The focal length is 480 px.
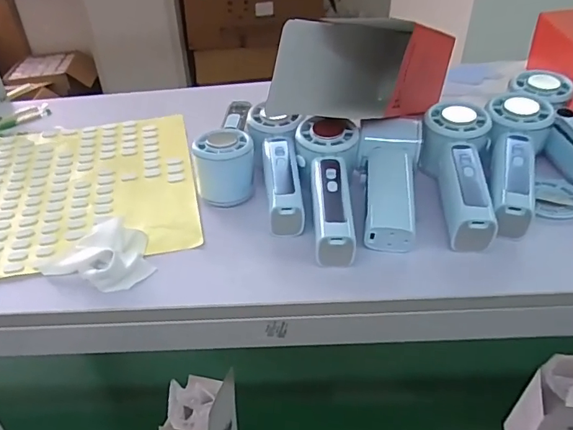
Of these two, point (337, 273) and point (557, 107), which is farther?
point (557, 107)

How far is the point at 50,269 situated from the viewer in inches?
15.74

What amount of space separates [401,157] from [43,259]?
34.4 centimetres

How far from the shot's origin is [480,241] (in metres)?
0.409

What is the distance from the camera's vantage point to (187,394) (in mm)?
627

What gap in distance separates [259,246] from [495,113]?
0.842ft

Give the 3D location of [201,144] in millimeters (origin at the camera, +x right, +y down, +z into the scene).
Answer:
(-81, -67, 451)

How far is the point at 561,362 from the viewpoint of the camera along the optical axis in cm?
68.0

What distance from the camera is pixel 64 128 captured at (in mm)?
603

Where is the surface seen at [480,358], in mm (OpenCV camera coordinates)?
(361, 272, 979)

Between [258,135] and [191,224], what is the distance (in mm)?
116

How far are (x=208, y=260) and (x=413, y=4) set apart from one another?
1.608m

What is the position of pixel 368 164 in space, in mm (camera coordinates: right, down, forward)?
(75, -48, 470)

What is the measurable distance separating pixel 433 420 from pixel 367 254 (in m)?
0.705

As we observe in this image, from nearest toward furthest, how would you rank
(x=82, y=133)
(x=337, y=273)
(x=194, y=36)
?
(x=337, y=273) < (x=82, y=133) < (x=194, y=36)

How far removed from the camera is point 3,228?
45.0 centimetres

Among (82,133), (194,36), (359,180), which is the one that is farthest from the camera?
(194,36)

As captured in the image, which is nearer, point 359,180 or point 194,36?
point 359,180

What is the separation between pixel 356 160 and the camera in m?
0.478

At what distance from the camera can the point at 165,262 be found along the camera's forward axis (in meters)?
0.417

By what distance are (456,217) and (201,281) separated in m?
0.216

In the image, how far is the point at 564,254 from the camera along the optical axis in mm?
432
